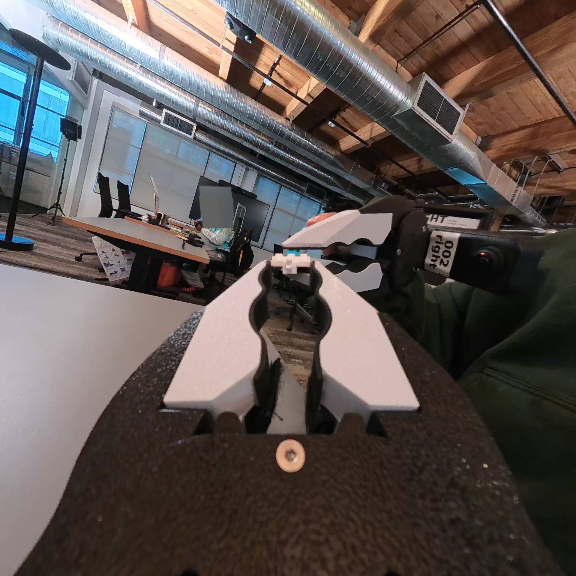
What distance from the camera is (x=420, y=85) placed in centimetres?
234.3

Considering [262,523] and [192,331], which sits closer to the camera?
[262,523]

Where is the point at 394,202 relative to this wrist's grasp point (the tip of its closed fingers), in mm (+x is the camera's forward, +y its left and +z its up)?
(41, -85, 54)

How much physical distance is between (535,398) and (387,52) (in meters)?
4.000

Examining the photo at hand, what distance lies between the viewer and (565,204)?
3.958 metres

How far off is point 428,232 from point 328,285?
0.178 meters

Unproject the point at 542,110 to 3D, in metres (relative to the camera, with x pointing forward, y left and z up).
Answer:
(2.905, -3.060, 2.133)

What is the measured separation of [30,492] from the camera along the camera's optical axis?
0.128 metres

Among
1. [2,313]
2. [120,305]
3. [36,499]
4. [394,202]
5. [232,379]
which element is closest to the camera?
[232,379]

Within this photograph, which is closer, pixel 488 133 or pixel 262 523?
pixel 262 523

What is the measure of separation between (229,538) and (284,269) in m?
0.115

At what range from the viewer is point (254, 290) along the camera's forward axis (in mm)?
107

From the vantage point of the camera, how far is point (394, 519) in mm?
42

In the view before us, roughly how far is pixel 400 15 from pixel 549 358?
3.106 meters

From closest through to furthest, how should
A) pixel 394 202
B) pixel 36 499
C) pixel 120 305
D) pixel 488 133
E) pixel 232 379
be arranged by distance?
pixel 232 379, pixel 36 499, pixel 394 202, pixel 120 305, pixel 488 133

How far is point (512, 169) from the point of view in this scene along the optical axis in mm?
3944

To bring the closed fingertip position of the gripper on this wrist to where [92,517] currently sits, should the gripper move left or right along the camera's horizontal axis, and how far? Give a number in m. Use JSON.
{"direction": "left", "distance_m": 0.035}

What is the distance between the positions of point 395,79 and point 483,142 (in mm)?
2294

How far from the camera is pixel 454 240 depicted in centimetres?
21.1

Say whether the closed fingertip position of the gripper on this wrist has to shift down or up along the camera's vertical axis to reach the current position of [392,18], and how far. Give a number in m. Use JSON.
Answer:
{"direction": "up", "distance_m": 2.341}

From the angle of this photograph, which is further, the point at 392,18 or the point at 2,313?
the point at 392,18

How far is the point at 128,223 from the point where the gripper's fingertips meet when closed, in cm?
252.3

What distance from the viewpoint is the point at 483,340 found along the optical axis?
330mm

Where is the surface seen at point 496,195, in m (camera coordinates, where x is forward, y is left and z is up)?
(3.537, -3.045, 1.359)

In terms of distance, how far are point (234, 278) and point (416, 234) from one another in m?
4.930

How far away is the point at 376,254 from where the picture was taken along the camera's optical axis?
227 millimetres

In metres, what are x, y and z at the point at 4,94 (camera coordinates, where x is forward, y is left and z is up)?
(3.694, 4.327, 2.965)
